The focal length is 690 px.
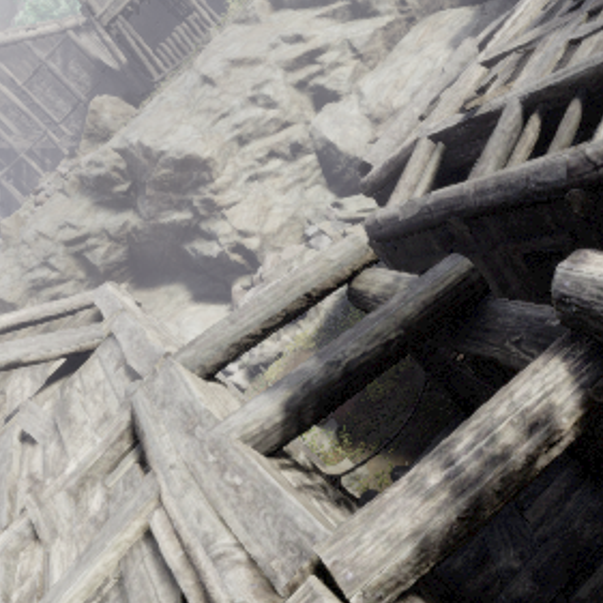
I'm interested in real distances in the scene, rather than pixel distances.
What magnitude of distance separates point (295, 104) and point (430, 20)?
20.4ft

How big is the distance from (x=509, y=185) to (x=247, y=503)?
7.10 m

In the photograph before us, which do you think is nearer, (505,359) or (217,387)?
(505,359)

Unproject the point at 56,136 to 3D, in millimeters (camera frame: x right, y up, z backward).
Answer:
(-15963, 10316, -50113)

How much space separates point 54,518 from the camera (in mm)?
6605

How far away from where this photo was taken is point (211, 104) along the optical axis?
79.0 ft

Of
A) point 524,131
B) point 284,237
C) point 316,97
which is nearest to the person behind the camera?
point 524,131

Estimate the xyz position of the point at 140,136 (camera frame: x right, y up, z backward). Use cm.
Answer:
(-497, 494, -2368)

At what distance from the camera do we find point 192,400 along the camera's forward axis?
5.94m

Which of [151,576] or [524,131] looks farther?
[524,131]

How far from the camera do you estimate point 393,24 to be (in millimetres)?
25844

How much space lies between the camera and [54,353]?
11169mm

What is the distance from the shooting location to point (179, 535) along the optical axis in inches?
170

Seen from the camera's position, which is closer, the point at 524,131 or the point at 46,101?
the point at 524,131

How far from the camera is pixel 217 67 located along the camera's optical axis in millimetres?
24681

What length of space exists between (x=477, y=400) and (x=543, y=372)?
505 cm

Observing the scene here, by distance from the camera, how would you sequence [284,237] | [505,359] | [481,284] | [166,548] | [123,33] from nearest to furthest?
[166,548]
[505,359]
[481,284]
[284,237]
[123,33]

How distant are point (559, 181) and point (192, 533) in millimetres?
6947

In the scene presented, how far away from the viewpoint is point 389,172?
14.8 m

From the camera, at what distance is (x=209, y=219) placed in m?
23.4

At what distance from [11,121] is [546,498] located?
167 feet

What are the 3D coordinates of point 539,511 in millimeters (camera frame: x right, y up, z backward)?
(2348, -2055, -6336)

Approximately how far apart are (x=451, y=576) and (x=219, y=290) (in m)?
18.1
